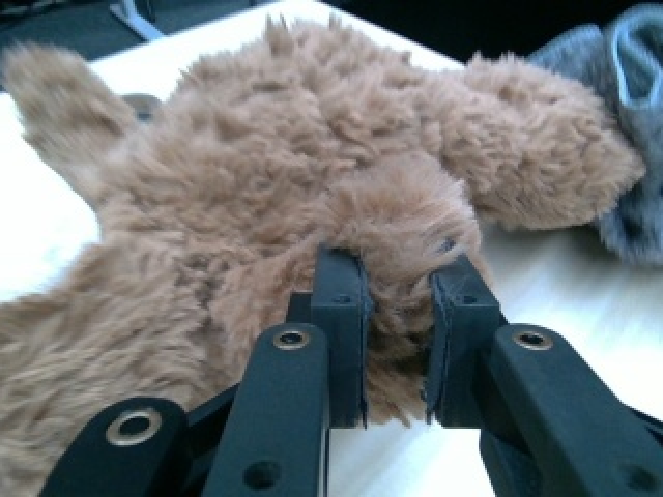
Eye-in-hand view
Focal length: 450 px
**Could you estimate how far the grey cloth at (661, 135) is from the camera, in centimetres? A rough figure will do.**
18

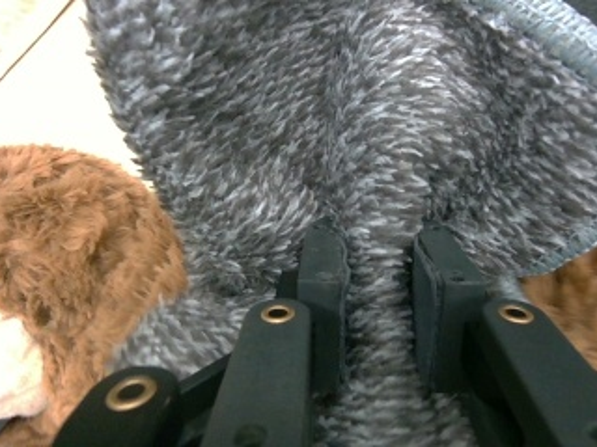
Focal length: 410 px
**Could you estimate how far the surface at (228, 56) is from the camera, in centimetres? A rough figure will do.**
9

